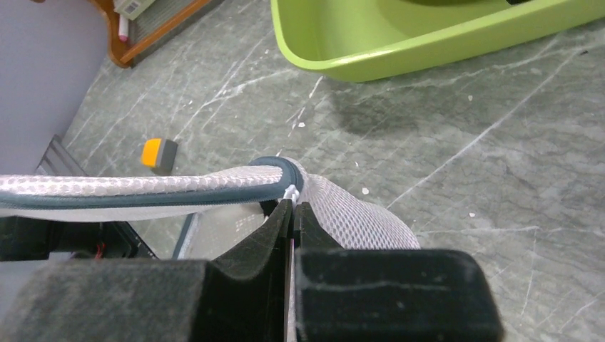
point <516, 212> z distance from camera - 25.0 cm
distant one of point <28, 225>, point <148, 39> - point <148, 39>
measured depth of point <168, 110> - 49.0 cm
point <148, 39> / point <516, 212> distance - 57.3 cm
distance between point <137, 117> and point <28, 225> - 22.1 cm
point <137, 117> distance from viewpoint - 52.5 cm
